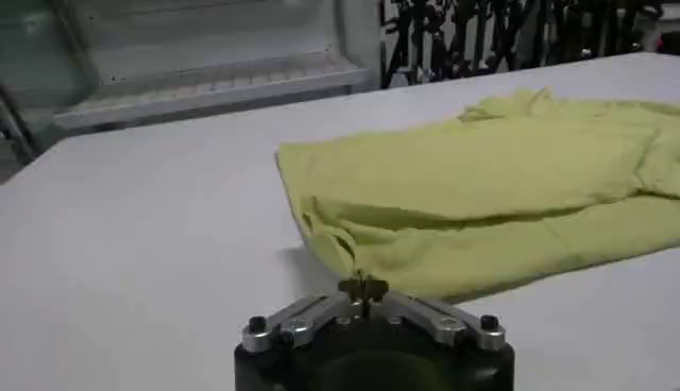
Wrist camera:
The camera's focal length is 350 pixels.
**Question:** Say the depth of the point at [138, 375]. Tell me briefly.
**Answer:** About 20.5 centimeters.

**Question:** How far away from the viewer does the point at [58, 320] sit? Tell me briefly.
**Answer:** Roughly 24.6 centimeters from the viewpoint.

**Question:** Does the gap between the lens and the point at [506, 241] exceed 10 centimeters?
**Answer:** yes

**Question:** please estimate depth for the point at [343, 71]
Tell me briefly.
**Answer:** 112.9 centimeters or so.

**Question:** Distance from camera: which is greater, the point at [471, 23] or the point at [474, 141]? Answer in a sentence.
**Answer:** The point at [471, 23] lies farther out.

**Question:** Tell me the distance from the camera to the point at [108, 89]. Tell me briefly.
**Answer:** Maybe 117.4 centimeters.

